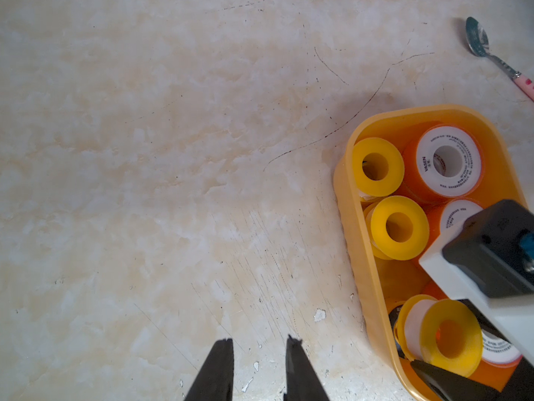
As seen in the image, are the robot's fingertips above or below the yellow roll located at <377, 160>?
below
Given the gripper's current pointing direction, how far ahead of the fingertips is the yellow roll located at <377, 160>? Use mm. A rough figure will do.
192
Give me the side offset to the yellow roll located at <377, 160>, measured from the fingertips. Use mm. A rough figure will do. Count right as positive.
128
